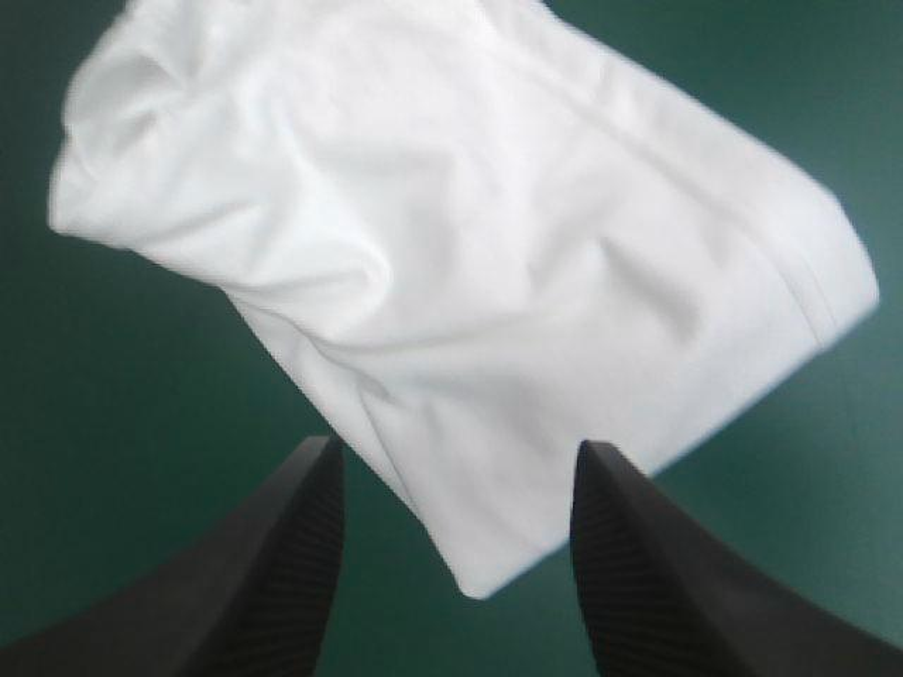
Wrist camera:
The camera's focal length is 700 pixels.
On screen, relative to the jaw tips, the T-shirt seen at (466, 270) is higher.
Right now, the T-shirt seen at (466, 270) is 5.6 in from the gripper tips.
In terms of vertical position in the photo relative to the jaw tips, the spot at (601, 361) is further up.
